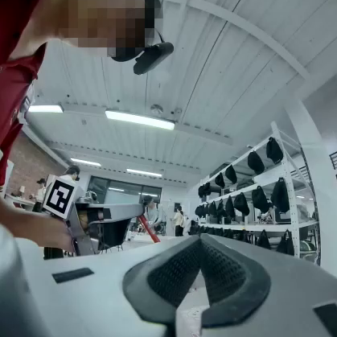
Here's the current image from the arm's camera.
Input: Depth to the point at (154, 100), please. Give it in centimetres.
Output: 202.6 centimetres.
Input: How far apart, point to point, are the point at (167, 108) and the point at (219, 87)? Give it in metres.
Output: 0.970 metres.
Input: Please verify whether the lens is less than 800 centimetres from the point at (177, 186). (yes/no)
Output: Yes.
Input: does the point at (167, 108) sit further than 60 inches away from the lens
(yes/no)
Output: Yes.
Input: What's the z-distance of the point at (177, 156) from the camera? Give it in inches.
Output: 145.1 inches.
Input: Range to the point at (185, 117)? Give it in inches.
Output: 87.7 inches.
